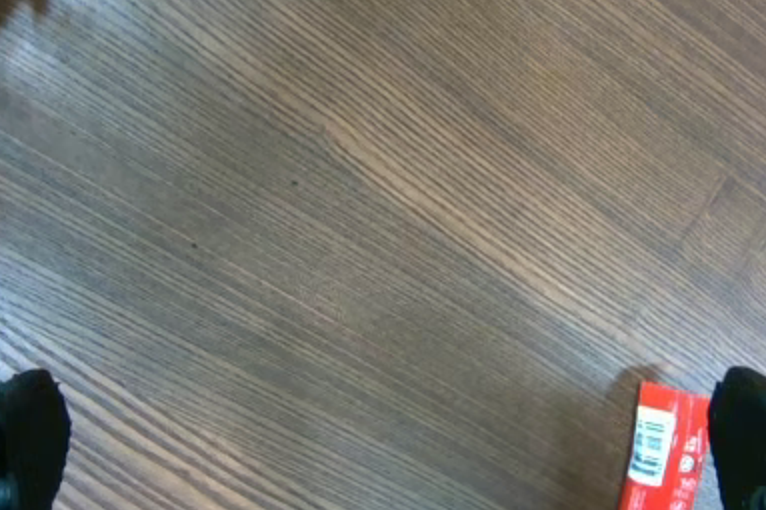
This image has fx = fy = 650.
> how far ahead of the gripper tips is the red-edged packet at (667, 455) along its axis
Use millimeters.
143 millimeters
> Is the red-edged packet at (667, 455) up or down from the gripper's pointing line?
down
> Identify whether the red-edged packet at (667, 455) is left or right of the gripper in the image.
right
